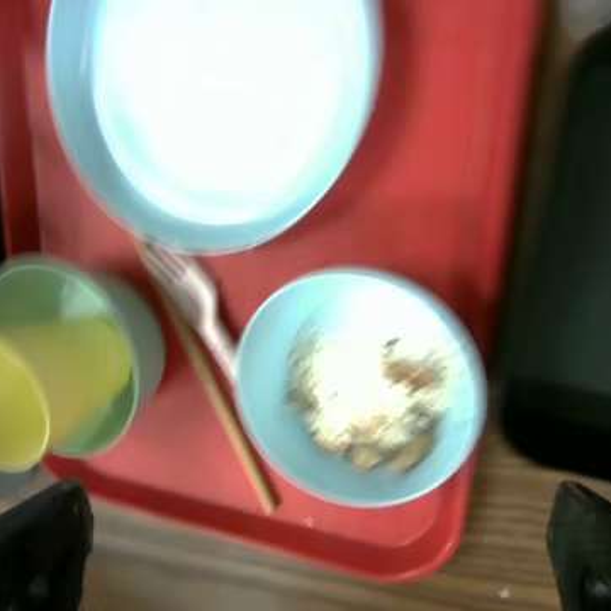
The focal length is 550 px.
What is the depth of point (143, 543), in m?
0.399
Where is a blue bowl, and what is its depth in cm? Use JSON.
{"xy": [336, 297], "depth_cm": 28.0}
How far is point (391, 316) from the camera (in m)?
0.286
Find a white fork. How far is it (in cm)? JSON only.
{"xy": [175, 269], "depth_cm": 32.6}
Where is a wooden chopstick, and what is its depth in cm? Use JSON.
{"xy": [262, 486], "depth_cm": 34.7}
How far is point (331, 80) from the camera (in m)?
0.269
